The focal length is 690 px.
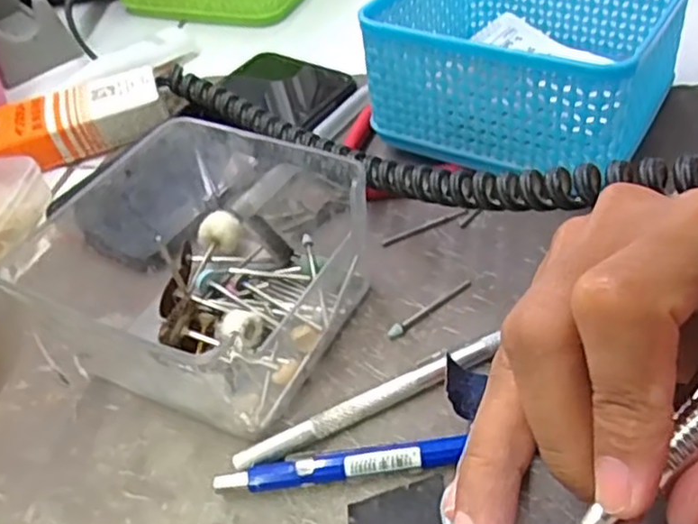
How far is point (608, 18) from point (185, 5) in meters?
0.283

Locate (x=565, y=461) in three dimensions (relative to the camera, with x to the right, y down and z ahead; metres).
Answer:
(0.048, 0.044, 0.149)

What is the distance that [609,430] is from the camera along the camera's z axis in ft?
0.453

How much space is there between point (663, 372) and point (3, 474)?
0.236 metres

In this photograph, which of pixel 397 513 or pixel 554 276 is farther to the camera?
pixel 397 513

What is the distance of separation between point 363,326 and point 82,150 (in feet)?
0.665

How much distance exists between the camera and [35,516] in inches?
10.13

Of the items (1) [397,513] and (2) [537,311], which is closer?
(2) [537,311]

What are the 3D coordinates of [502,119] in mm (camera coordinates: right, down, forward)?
(68, -63, 295)

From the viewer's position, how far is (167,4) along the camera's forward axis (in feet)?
1.611

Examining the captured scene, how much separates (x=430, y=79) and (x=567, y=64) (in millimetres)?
67

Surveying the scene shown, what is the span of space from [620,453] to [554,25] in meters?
0.308

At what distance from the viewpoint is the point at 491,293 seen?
28.2 centimetres

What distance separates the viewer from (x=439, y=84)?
302 millimetres

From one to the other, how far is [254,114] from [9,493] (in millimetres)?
197

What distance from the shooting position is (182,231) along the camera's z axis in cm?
31.5

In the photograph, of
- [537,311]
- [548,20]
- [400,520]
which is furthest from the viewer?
[548,20]

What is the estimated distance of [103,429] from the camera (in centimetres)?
27.6

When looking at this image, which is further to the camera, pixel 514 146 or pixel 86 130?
pixel 86 130

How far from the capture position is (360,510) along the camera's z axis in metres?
0.232

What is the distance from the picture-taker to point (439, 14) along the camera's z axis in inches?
14.72

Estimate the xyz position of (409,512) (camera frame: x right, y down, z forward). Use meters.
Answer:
(0.021, 0.081, 0.227)

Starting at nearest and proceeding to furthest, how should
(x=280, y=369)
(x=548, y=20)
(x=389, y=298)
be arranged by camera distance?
1. (x=280, y=369)
2. (x=389, y=298)
3. (x=548, y=20)
